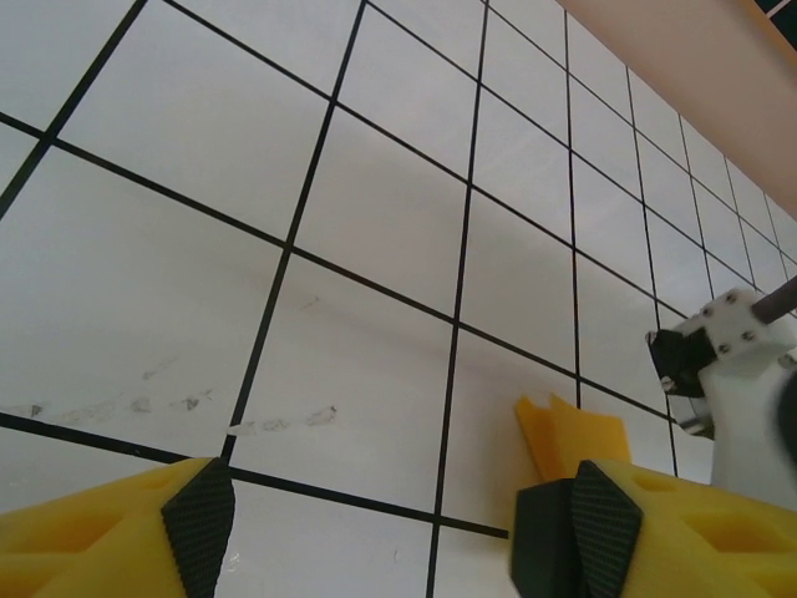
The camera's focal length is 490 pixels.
Is the tile seen at (128, 320) at a distance of less than 270 mm from the tips of the gripper fingers? Return JSON.

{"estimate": true}

